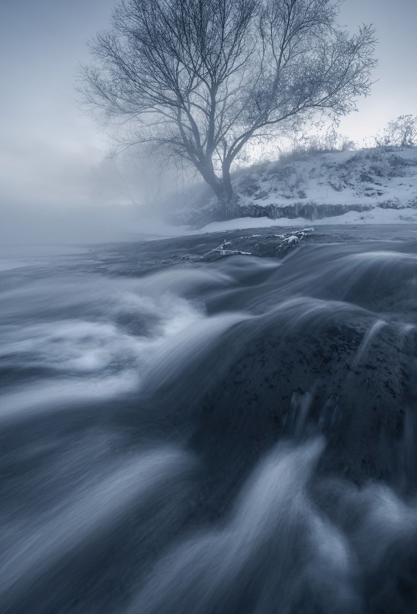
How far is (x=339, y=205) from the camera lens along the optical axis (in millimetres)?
10246

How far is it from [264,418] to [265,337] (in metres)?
0.61

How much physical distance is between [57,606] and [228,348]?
1521mm

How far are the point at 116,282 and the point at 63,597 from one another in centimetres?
397

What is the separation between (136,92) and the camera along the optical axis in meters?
11.3

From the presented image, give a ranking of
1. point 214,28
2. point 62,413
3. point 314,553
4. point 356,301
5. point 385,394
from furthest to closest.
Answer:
point 214,28, point 356,301, point 62,413, point 385,394, point 314,553

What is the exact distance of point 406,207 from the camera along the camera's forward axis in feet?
30.4

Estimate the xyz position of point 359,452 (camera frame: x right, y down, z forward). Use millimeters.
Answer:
(662, 627, 1549)

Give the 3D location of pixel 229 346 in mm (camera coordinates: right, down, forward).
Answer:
(147, 265, 2398)

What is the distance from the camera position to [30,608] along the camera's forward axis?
123cm

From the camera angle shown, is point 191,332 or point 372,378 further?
point 191,332

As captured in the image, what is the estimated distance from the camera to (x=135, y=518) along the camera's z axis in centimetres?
151

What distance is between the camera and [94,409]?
6.92 ft

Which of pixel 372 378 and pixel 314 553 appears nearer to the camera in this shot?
pixel 314 553

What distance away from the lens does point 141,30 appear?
988 centimetres

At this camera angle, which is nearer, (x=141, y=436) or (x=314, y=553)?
(x=314, y=553)

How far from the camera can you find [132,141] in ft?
41.1

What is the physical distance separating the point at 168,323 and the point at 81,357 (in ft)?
2.99

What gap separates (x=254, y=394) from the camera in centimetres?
195

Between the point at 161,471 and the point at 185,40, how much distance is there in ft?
42.2

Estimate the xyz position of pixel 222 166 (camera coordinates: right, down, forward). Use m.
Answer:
(0.57, -5.98, 13.24)

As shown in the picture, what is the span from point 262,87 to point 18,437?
43.9 feet

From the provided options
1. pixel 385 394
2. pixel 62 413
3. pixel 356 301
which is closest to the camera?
pixel 385 394
